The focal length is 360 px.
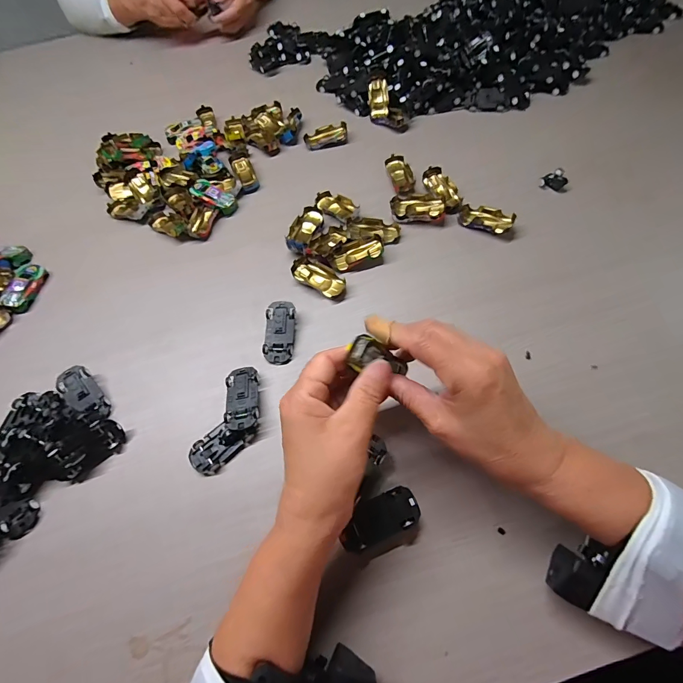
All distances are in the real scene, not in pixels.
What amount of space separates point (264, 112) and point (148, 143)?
17.8cm

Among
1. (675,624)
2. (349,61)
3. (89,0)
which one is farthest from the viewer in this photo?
(89,0)

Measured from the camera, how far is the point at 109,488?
1.087ft

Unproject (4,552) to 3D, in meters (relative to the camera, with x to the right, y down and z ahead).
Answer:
(-0.289, 0.181, 0.312)

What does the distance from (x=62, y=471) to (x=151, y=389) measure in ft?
0.325

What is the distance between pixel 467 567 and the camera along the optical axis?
0.279 meters

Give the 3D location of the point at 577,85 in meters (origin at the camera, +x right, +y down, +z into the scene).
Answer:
(0.355, -0.384, 0.545)

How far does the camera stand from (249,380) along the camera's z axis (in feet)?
1.157

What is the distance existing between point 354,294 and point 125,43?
2.604 feet

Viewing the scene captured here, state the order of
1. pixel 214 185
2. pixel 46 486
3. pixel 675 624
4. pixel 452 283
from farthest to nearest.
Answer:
pixel 214 185
pixel 452 283
pixel 46 486
pixel 675 624

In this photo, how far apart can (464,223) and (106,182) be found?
487 mm

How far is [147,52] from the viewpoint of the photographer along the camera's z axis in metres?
0.724

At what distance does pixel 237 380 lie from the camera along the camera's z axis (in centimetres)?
35.5

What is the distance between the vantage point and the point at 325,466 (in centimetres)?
22.5

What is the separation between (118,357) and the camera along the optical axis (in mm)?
394

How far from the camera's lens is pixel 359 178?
1.586 ft

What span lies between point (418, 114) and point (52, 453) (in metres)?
0.618

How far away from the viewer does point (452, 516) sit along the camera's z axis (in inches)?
11.61

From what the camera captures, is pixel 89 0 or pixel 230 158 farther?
pixel 89 0

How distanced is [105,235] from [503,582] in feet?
1.909

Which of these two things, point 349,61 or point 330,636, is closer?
point 330,636

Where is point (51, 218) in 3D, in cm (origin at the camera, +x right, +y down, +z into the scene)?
(-40.8, -17.3, 51.1)
